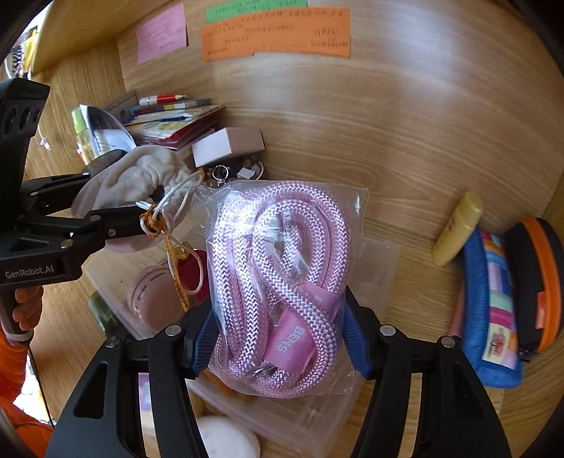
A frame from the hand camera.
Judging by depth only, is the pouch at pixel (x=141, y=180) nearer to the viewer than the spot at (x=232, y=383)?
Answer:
no
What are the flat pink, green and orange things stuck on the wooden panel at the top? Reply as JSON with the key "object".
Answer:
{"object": "paper notes"}
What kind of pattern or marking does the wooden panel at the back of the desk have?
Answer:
It has a wavy, streaky wood grain.
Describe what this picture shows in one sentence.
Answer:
A black gripper is at a wooden desk, in front of a pale plastic bin with a bundle of pink and white cord in clear plastic wrapping, with pouches, booklets and other small items around it.
